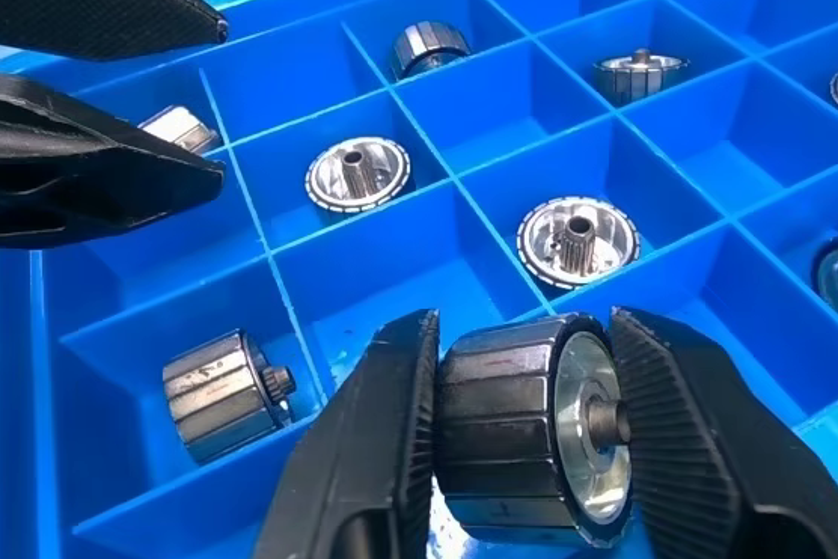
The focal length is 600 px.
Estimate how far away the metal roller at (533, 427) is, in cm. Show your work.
Actual size ~ 3.3 cm
Edges: (533, 321), (533, 541)
Size in pixels = 541 - 321 = 220 px
Depth = focal length * actual size / size in pixels = 600 * 3.3 / 220 = 9.0 cm
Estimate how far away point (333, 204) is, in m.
0.19
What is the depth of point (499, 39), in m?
0.23
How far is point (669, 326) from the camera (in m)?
0.08
